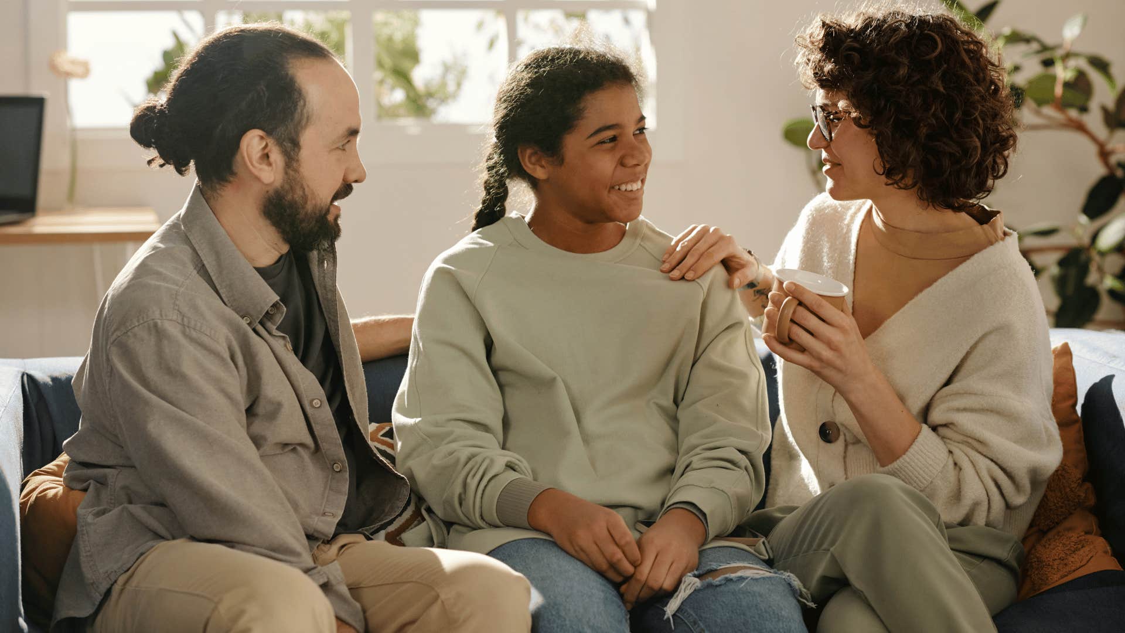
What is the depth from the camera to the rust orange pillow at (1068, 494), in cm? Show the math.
Opposite edges: (1063, 341), (1115, 570)
Real span across the view ≈ 29.9 cm
Span in the image = √((1115 - 1063)² + (570 - 341)²) = 235 px
Focal length ≈ 2400 px
Depth = focal length · real span / span in the image = 2400 · 29.9 / 235 = 305.4 cm
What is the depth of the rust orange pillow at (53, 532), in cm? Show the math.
Opposite edges: (65, 453), (27, 618)
Real span across the view ≈ 19.9 cm
Span in the image = √((65 - 27)² + (618 - 453)²) = 169 px
Depth = focal length · real span / span in the image = 2400 · 19.9 / 169 = 282.6 cm
